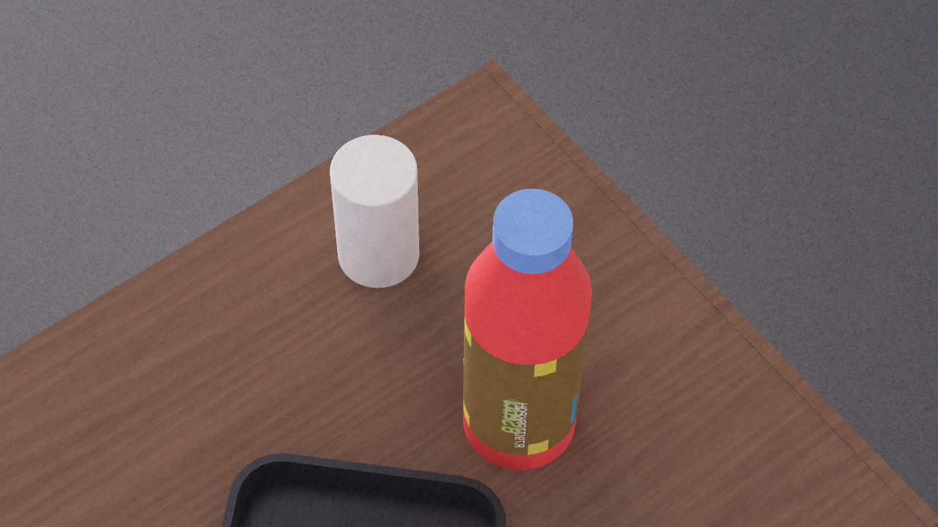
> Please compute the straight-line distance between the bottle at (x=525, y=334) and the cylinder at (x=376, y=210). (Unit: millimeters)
122 millimeters
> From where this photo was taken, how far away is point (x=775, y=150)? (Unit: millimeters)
1816 millimeters
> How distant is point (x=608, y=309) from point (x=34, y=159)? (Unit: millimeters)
1073 millimeters
